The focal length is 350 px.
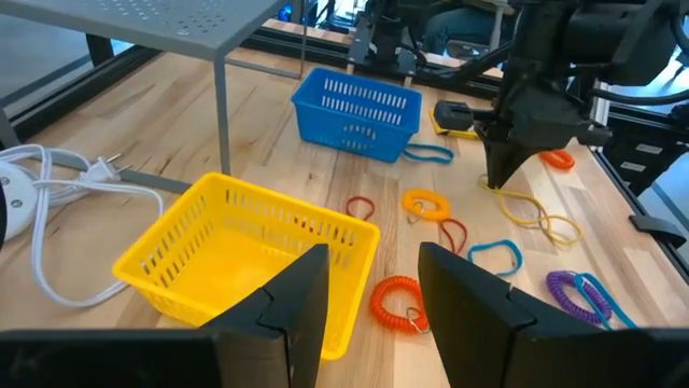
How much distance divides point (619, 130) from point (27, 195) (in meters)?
0.860

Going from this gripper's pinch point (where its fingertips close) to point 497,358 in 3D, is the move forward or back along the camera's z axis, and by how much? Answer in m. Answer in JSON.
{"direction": "back", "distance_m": 0.047}

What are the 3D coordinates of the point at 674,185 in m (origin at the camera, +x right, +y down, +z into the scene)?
(2.161, -0.076, 2.275)

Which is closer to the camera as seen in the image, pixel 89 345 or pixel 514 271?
pixel 89 345

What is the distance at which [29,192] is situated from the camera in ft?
0.908

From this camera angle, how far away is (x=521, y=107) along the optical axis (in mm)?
350

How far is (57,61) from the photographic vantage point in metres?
2.090

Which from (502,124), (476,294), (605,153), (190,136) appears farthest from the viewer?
(605,153)

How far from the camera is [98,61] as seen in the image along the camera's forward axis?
542mm

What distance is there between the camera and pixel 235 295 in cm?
27.4

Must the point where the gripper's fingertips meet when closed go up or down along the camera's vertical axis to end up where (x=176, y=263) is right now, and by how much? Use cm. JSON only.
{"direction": "down", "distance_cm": 3.2}

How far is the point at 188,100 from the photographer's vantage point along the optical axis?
47.6 centimetres

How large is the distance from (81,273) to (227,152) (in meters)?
0.149

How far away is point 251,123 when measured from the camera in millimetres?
462

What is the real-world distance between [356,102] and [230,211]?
271 millimetres

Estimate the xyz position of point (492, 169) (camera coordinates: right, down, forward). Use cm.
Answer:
(17.7, -3.3, 42.2)

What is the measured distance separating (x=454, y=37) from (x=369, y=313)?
229.8 cm

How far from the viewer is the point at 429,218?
0.378 metres

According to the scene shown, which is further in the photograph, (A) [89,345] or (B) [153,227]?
(B) [153,227]

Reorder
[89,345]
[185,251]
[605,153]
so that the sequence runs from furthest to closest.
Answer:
[605,153], [185,251], [89,345]

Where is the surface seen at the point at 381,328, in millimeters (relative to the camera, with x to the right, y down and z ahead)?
(28, 104, 277)

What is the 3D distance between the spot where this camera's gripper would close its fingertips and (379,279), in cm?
21.0

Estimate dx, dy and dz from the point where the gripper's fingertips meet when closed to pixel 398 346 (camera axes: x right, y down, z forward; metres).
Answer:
(0.030, 0.096, 0.159)

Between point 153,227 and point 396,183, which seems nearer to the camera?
point 153,227

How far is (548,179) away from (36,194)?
569 millimetres

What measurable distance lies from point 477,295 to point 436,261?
0.81 inches

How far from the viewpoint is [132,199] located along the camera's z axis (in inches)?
13.01
